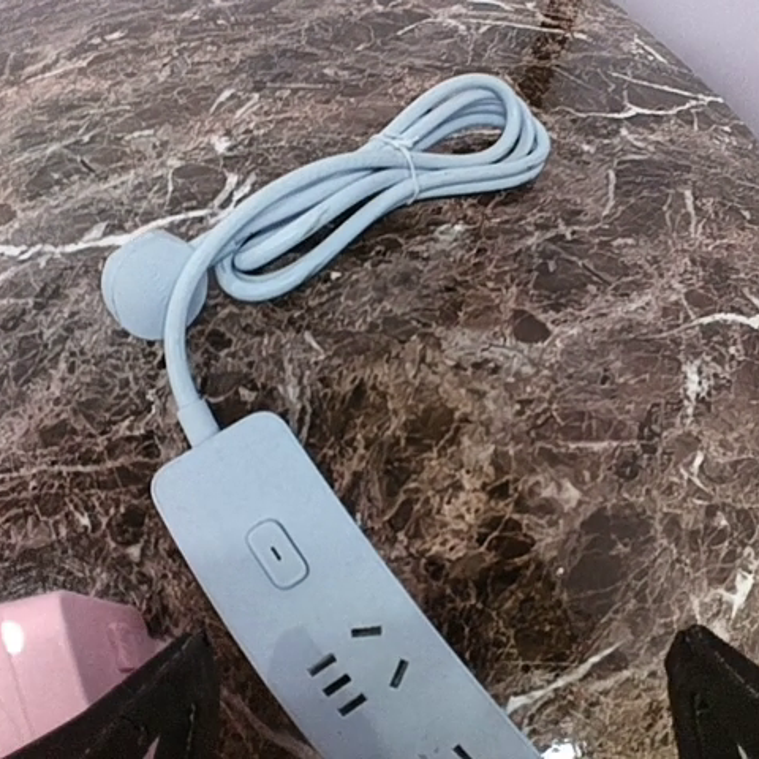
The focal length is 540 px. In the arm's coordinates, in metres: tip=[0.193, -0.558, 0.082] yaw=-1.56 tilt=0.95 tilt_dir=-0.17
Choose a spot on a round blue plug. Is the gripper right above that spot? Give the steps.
Round blue plug: pixel (143, 285)
Where the gripper would land: (415, 666)
Offset right in the image ≈ -0.092 m
Offset up in the image ≈ 0.108 m
Image right, in the arm's axes = (cos(yaw), sin(yaw)) = (cos(-1.56), sin(-1.56)) = (0.011, -1.000)
Image up, in the arm's axes = (-sin(yaw), cos(yaw)) = (1.000, 0.011)
Move = offset right × image right + offset up × image up = -0.092 × (0.011, -1.000) + 0.108 × (1.000, 0.011) = (0.107, 0.093) m
New position = tip + move = (0.193, -0.558) + (0.107, 0.093) = (0.300, -0.465) m
Length of the move = √(0.107² + 0.093²) = 0.142 m
Lined up (within 0.02 m)? 0.142 ≥ 0.02, so no
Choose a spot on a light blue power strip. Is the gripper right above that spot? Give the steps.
Light blue power strip: pixel (301, 585)
Where the gripper would land: (415, 666)
Offset right in the image ≈ -0.029 m
Offset up in the image ≈ 0.020 m
Image right, in the arm's axes = (cos(yaw), sin(yaw)) = (cos(-1.56), sin(-1.56)) = (0.011, -1.000)
Image up, in the arm's axes = (-sin(yaw), cos(yaw)) = (1.000, 0.011)
Move = offset right × image right + offset up × image up = -0.029 × (0.011, -1.000) + 0.020 × (1.000, 0.011) = (0.020, 0.029) m
New position = tip + move = (0.193, -0.558) + (0.020, 0.029) = (0.213, -0.529) m
Length of the move = √(0.020² + 0.029²) = 0.035 m
Lined up (within 0.02 m)? 0.035 ≥ 0.02, so no
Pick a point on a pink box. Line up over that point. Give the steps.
Pink box: pixel (24, 672)
Where the gripper would land: (415, 666)
Offset right in the image ≈ -0.086 m
Offset up in the image ≈ -0.011 m
Image right, in the arm's axes = (cos(yaw), sin(yaw)) = (cos(-1.56), sin(-1.56)) = (0.011, -1.000)
Image up, in the arm's axes = (-sin(yaw), cos(yaw)) = (1.000, 0.011)
Move = offset right × image right + offset up × image up = -0.086 × (0.011, -1.000) + (-0.011) × (1.000, 0.011) = (-0.012, 0.086) m
New position = tip + move = (0.193, -0.558) + (-0.012, 0.086) = (0.181, -0.472) m
Length of the move = √((-0.012)² + 0.086²) = 0.087 m
Lined up before moving (within 0.02 m)? 0.087 ≥ 0.02, so no
